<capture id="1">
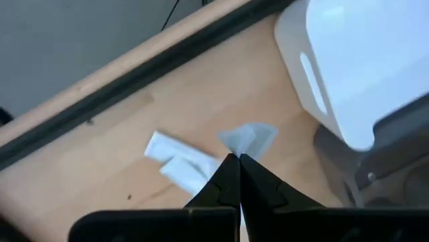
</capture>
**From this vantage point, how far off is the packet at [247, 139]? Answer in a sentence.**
It's about 11.8 cm away.

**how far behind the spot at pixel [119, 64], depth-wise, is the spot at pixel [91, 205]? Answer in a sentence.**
That's about 4.6 cm.

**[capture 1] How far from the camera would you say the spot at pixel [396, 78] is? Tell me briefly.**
Roughly 17.9 cm from the viewpoint.

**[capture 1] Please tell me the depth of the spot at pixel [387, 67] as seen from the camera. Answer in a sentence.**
It's 17.5 cm away.

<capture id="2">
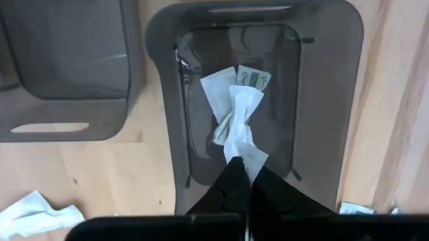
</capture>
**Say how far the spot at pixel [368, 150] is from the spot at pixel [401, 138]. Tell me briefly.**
~3.9 cm

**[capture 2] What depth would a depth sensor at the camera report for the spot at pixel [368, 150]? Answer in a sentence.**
I'd estimate 26.2 cm.

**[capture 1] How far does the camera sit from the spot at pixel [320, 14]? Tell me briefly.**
15.2 cm.

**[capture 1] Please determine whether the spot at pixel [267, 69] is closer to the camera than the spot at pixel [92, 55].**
yes

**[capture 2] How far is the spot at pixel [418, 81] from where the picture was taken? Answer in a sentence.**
The depth is 23.4 cm.

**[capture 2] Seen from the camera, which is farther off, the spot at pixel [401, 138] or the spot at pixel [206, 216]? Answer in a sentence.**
The spot at pixel [401, 138] is further away.

